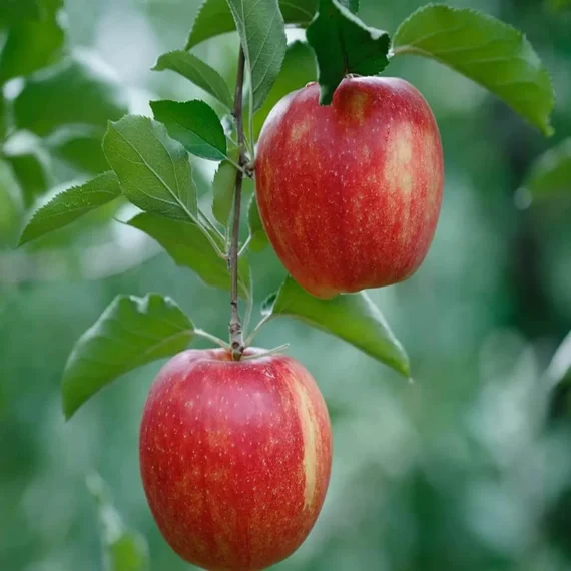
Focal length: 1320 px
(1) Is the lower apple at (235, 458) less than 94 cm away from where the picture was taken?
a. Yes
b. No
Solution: a. Yes
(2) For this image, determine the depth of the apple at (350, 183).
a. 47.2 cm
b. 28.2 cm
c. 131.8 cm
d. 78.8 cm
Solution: a. 47.2 cm
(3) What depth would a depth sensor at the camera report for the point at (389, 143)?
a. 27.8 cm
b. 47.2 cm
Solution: b. 47.2 cm
